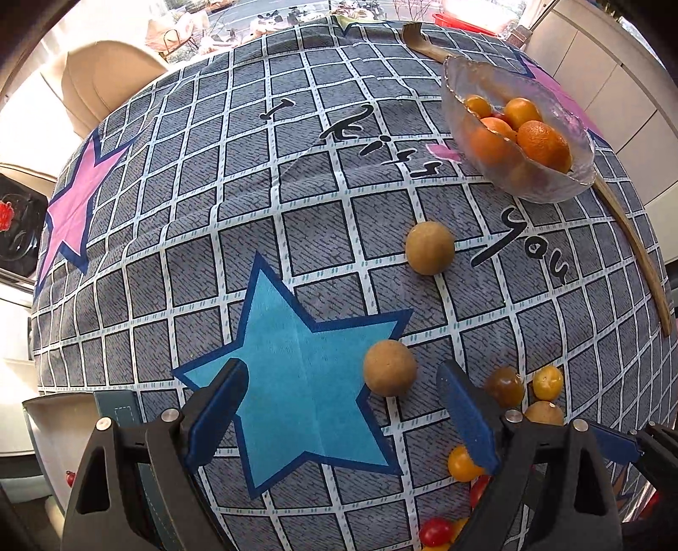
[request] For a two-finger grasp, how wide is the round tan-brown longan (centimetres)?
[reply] 2.4 cm.
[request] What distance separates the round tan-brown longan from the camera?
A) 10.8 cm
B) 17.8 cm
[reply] A
